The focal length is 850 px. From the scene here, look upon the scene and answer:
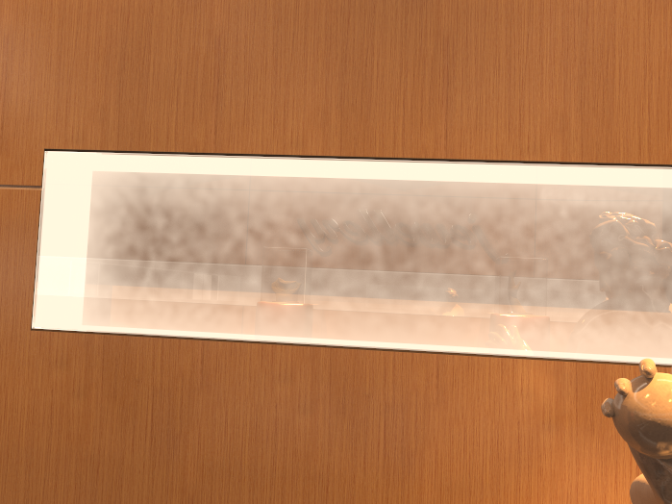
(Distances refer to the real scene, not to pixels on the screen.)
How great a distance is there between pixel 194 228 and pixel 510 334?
71cm

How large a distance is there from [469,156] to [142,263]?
0.74 m

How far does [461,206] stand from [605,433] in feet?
1.76

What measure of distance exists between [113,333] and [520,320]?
87 centimetres

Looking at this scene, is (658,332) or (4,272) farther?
(4,272)

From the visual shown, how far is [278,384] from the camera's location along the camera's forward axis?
181cm

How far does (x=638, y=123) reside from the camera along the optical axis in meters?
1.78

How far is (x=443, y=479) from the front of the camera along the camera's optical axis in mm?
1771

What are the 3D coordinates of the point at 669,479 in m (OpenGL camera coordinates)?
(0.37, -0.25, -0.98)

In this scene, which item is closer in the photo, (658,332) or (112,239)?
(658,332)

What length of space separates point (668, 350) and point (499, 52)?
70cm

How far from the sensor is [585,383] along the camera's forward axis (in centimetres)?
176

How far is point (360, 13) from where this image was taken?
1.85m

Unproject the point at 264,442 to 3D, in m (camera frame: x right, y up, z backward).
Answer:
(-0.15, -0.40, -1.81)

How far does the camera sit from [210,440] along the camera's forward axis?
182cm

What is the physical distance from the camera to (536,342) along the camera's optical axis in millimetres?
1776

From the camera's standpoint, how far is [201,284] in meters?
1.85

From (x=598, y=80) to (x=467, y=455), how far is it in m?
0.82

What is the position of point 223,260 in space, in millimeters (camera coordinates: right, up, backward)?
(-245, -18, -1845)

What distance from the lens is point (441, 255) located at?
180 centimetres
